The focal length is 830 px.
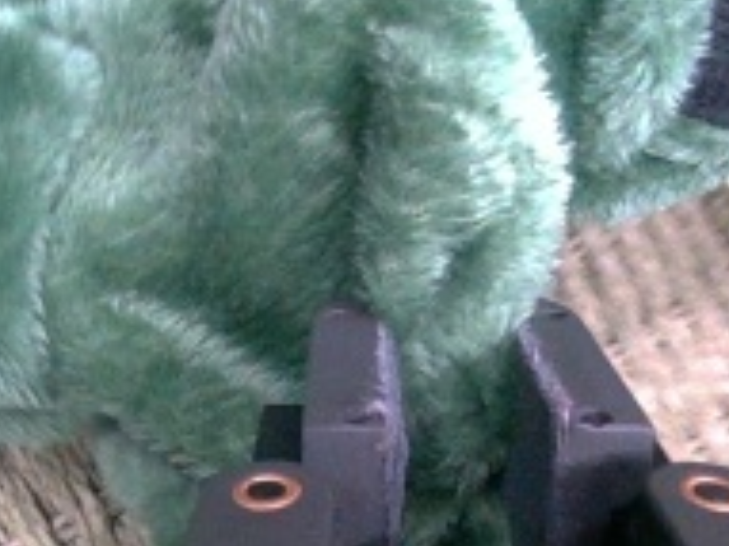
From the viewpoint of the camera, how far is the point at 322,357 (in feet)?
0.291

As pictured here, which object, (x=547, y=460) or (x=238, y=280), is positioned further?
(x=238, y=280)

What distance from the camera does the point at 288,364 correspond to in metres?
0.108

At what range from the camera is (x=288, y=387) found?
0.106 meters

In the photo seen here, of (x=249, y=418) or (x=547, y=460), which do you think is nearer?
(x=547, y=460)

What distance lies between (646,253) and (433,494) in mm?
106

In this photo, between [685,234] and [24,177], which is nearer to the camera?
[24,177]

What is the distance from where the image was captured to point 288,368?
0.108m

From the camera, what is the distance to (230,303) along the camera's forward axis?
109 mm

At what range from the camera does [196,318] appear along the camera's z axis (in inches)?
4.33

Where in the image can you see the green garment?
(135, 139)

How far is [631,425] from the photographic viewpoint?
76 mm

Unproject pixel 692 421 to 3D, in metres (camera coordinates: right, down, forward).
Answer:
(0.071, 0.032, 0.178)

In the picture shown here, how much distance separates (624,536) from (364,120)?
5.2cm

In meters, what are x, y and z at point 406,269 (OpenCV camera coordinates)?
(0.005, 0.000, 0.095)

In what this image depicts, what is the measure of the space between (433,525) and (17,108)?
80 mm

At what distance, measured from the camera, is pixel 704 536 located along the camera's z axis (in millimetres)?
64

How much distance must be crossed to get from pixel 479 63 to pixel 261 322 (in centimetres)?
4.3
